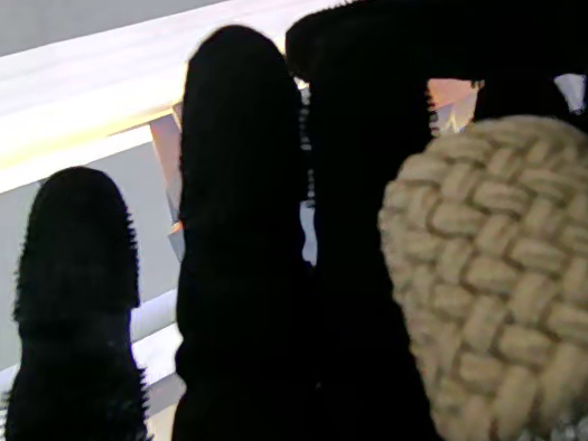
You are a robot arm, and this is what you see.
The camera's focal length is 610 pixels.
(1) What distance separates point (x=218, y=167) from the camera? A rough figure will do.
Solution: 4 inches
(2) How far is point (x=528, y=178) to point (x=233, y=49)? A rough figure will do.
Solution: 2 inches
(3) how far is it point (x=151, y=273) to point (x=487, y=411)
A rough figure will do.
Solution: 13 inches
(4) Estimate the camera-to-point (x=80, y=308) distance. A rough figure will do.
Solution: 4 inches
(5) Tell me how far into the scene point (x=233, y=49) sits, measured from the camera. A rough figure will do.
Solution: 4 inches
